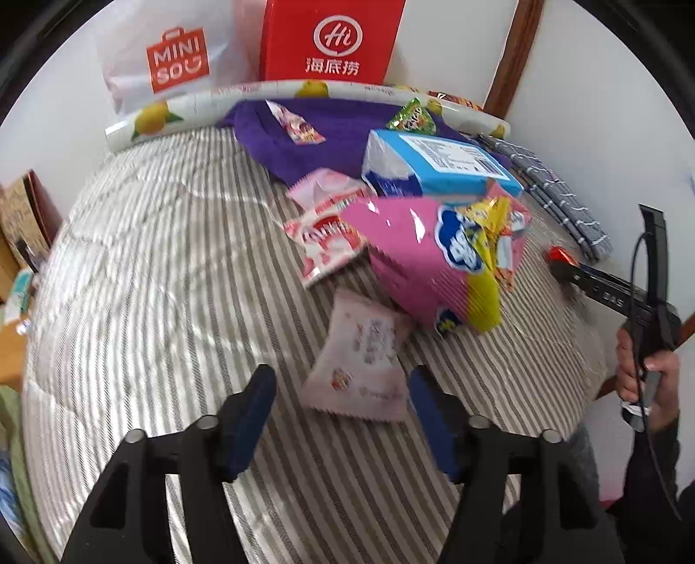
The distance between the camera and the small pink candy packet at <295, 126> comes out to 11 inches.
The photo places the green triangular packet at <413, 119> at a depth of 13 inches.
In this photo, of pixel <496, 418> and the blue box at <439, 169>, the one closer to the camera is pixel <496, 418>.
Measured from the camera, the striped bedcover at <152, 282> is 6 inches away.
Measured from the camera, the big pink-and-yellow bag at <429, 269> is 5 inches away.
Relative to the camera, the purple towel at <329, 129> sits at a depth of 13 inches.
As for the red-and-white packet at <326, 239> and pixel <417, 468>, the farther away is the red-and-white packet at <326, 239>.
